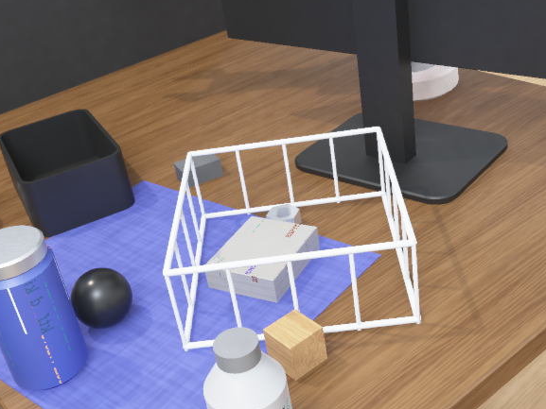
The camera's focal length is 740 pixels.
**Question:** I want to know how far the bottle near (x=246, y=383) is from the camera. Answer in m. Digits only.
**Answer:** 0.473

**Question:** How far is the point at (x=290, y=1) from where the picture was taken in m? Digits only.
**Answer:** 0.897

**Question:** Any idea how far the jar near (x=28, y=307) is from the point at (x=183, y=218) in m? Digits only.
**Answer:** 0.178

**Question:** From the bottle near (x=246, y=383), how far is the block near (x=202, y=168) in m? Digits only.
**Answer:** 0.475

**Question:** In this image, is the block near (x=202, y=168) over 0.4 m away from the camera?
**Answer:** yes

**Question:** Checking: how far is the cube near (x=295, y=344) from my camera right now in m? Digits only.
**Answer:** 0.588

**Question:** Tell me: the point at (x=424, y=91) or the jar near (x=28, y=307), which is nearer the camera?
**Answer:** jar near (x=28, y=307)

